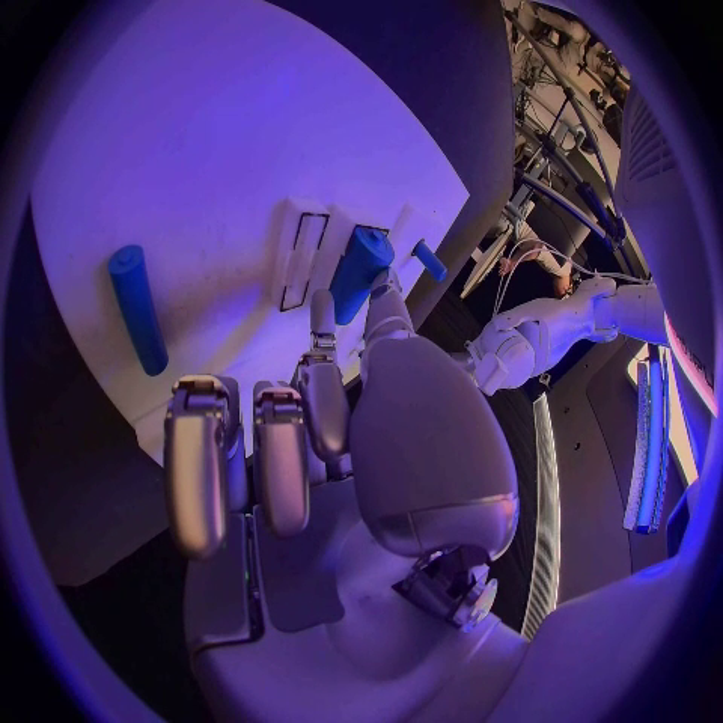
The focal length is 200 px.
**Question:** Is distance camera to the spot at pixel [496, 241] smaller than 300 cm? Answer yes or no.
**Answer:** yes

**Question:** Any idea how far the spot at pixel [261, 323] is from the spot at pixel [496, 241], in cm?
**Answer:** 179.3

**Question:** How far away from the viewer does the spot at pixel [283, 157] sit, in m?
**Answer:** 0.071

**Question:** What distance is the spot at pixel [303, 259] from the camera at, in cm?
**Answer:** 10.9

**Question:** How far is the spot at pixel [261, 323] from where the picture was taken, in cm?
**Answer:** 13.4

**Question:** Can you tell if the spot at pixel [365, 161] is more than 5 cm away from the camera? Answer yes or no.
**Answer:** yes

